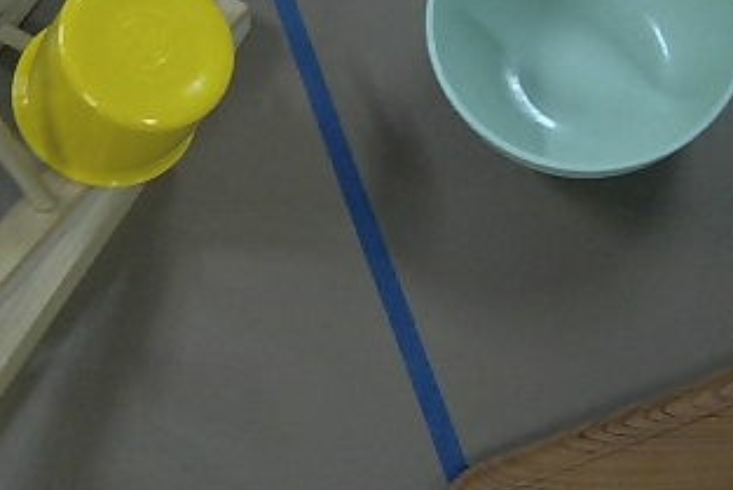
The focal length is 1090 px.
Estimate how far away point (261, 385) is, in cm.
46.4
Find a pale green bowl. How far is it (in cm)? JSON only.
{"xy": [586, 17], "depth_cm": 51.3}
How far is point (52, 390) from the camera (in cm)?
46.7
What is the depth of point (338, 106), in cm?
51.0
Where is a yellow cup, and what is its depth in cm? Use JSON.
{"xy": [118, 80], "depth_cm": 39.9}
